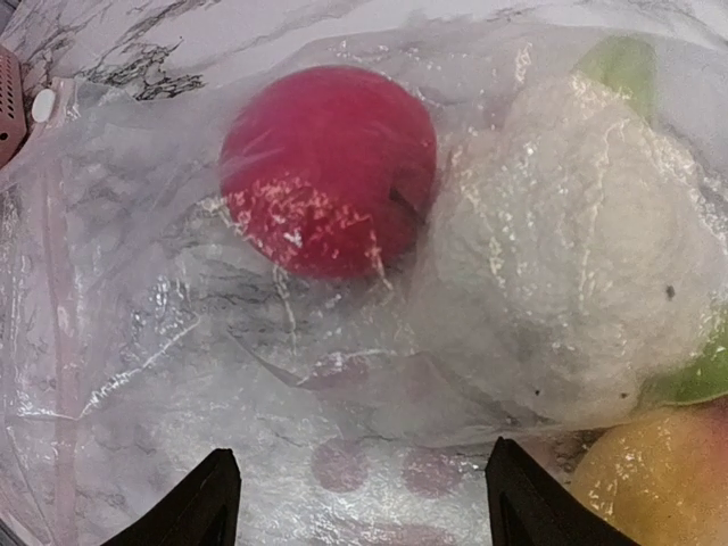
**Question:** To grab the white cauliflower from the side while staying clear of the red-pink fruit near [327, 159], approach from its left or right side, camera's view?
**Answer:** Right

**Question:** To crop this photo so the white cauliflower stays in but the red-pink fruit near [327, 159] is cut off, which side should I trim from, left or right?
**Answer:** Left

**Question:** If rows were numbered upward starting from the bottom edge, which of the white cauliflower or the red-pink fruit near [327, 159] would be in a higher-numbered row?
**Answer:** The red-pink fruit

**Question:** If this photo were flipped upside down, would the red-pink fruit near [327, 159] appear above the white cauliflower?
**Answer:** No

